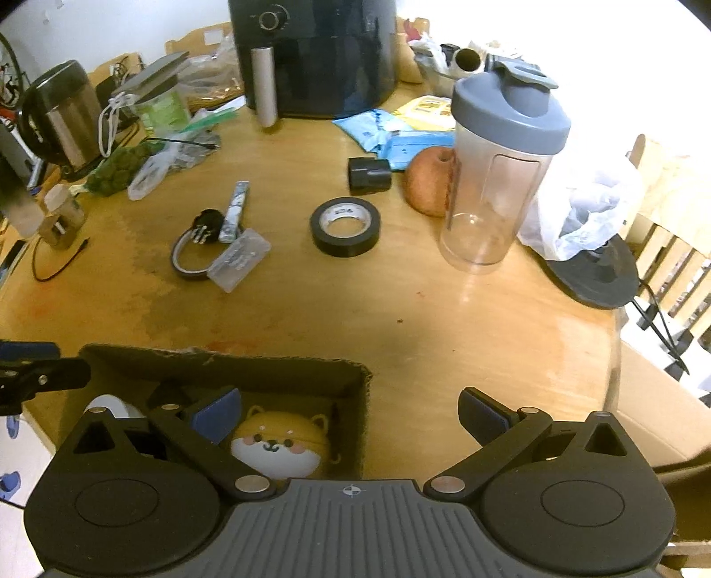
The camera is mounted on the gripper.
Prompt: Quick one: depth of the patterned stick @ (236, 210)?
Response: ~35.1 cm

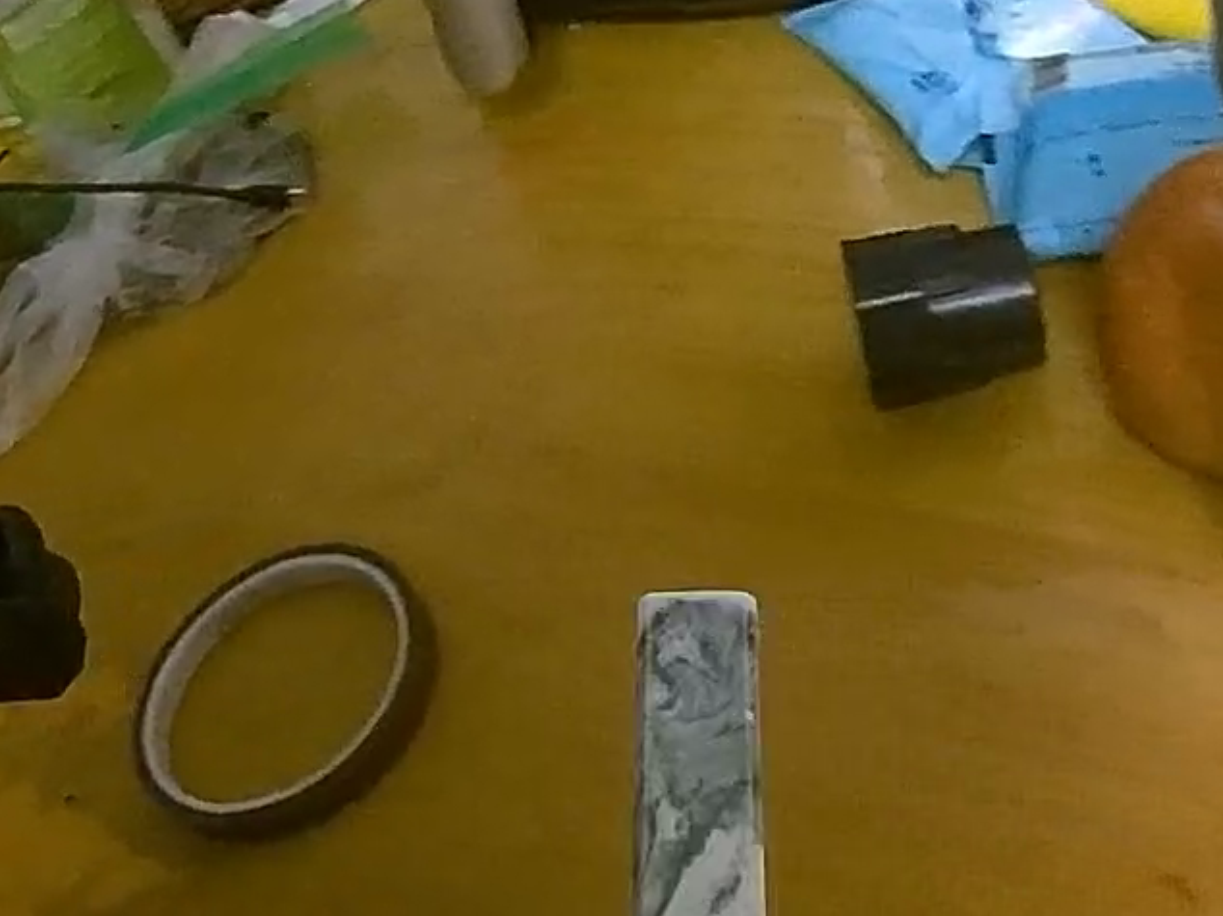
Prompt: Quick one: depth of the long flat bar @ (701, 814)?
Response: ~13.1 cm

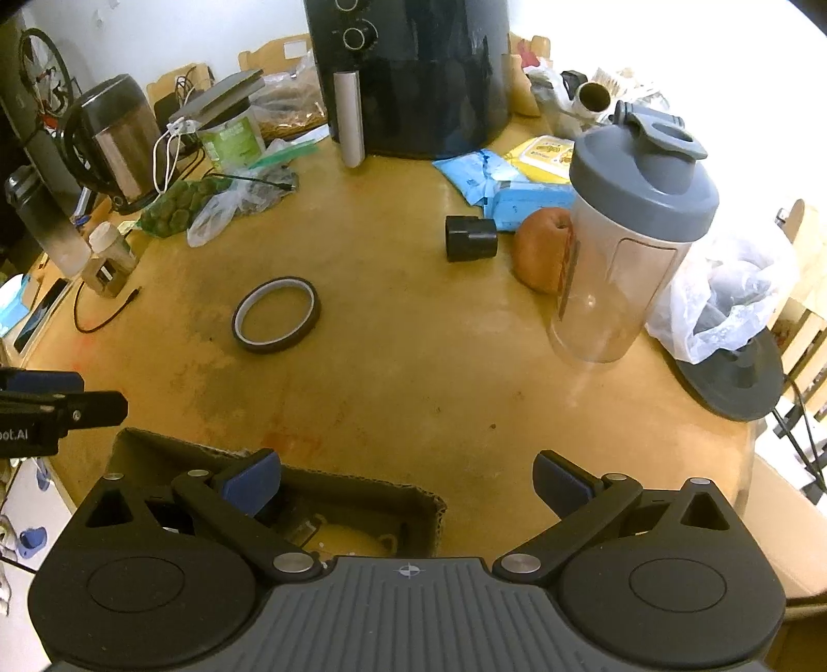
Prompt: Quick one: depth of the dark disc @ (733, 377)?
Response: ~25.2 cm

